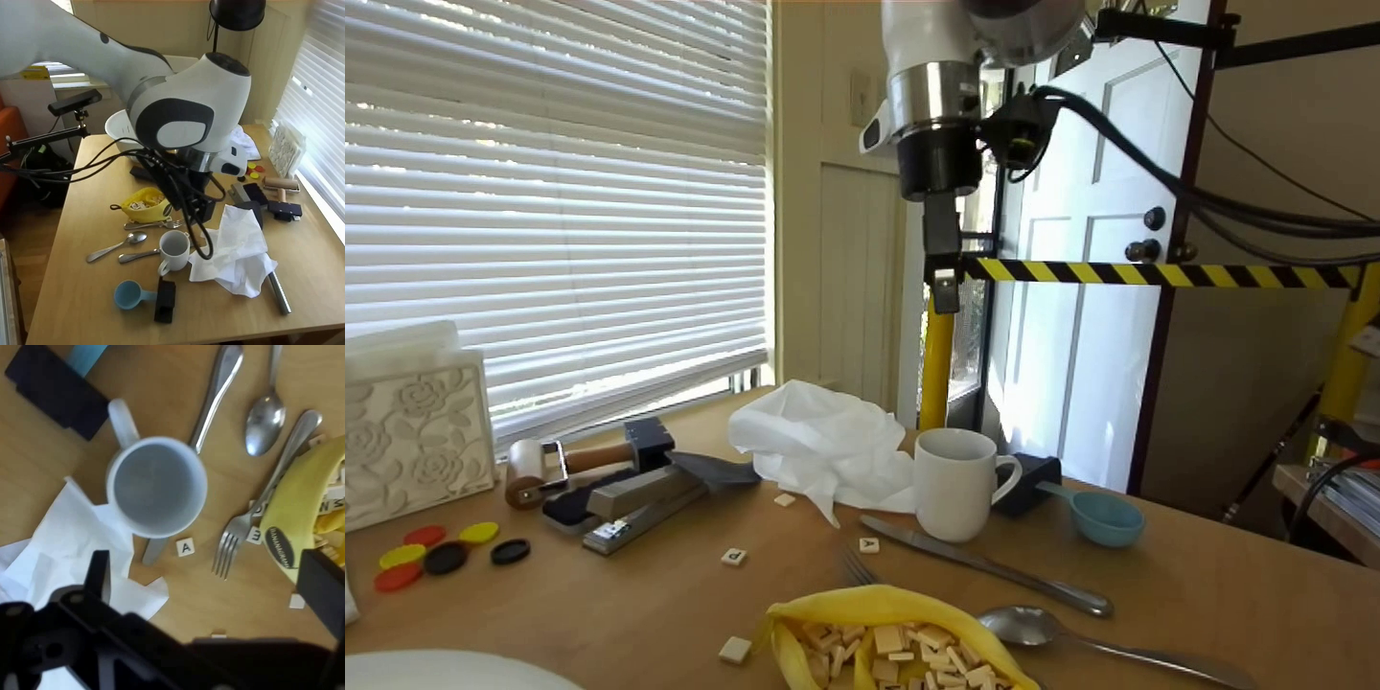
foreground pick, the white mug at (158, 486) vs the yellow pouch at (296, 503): The white mug
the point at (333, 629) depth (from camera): 0.140 metres
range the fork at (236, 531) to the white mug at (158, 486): 0.125 metres
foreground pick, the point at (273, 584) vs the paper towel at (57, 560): The paper towel at (57, 560)
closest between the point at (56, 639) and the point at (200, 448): The point at (56, 639)
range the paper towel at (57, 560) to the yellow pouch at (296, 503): 0.261 metres
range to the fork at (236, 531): 0.412 metres
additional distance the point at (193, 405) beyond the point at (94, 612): 0.269 metres
